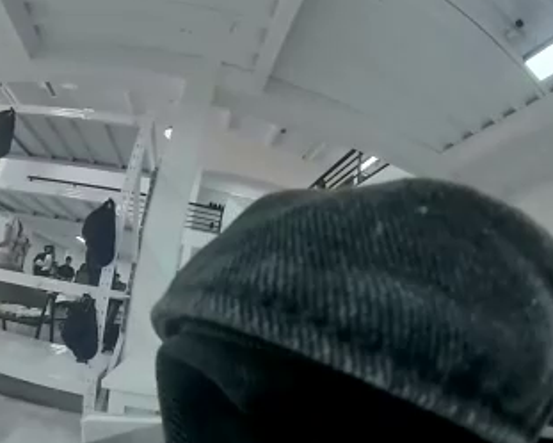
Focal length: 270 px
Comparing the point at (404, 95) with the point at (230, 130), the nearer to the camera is the point at (404, 95).
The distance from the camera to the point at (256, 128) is 24.2 feet.
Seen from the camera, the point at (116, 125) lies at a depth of 4.0 feet.
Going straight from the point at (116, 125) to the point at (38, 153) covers 2.7 feet.
